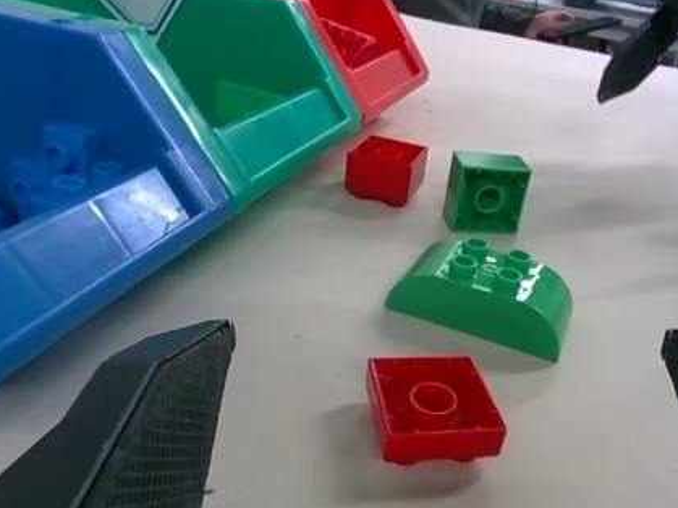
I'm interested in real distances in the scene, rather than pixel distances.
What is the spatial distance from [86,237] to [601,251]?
218mm

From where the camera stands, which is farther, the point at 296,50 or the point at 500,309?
the point at 296,50

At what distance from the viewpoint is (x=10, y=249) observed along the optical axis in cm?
16.3

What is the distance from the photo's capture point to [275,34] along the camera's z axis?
1.067ft

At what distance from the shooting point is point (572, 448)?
0.572 ft

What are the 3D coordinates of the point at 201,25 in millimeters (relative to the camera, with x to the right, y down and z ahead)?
(-68, -114, 337)

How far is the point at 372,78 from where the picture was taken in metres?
0.365

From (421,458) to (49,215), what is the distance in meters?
0.116

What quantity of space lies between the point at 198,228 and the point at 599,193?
0.236m

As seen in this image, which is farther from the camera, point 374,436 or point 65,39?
point 65,39

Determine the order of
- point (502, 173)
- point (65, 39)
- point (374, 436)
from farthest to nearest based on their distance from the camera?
1. point (502, 173)
2. point (65, 39)
3. point (374, 436)

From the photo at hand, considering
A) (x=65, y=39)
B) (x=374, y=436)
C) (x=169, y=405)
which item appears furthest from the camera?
(x=65, y=39)

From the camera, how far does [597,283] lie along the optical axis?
262 millimetres

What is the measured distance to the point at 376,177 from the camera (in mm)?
309

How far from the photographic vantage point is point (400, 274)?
257mm

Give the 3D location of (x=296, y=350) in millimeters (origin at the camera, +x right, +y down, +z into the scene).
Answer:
(-13, 32, 209)

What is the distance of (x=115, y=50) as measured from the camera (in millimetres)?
217

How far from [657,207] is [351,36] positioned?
0.637 feet

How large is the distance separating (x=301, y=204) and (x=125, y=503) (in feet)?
0.813

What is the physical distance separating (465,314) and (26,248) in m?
0.135

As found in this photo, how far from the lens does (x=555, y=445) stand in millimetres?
175

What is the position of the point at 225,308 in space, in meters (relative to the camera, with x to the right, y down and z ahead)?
(-0.039, 0.019, 0.228)

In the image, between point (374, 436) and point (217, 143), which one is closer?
point (374, 436)
